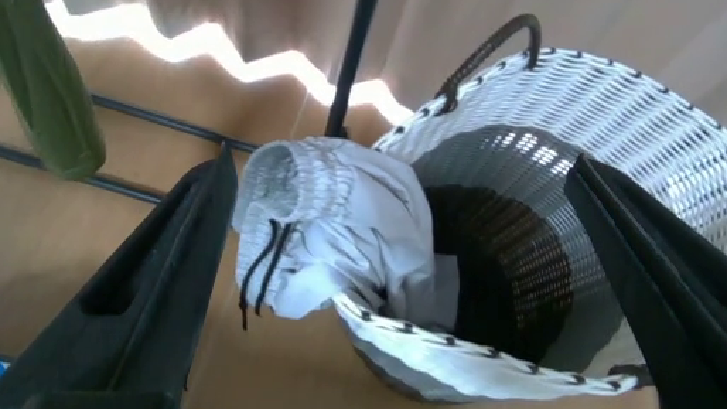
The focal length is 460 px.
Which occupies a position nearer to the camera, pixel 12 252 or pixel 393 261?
pixel 393 261

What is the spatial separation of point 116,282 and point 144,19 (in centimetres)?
92.9

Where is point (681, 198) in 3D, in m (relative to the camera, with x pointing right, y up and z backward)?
(0.414, 0.007, -0.585)

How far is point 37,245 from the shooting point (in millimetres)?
699

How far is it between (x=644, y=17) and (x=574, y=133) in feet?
0.80

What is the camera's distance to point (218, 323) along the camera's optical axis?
0.73 meters

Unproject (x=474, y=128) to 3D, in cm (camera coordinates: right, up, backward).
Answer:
(15.2, 10.4, -61.9)

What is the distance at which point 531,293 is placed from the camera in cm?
80.7

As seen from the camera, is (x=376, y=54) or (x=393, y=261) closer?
(x=393, y=261)

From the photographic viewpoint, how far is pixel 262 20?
2.585ft

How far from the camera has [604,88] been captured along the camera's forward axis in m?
0.54

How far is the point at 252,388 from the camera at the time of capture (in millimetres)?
703

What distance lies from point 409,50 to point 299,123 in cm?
24.4

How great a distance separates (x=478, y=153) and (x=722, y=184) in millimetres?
299

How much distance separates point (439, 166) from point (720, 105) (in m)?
0.52

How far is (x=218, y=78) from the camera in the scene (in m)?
0.86

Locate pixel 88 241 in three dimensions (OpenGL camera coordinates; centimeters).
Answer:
(-42.8, -5.7, -71.9)

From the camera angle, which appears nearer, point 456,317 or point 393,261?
point 393,261

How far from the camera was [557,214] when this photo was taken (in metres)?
0.74

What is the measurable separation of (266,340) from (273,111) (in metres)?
0.41

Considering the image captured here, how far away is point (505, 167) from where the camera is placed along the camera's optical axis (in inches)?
27.84
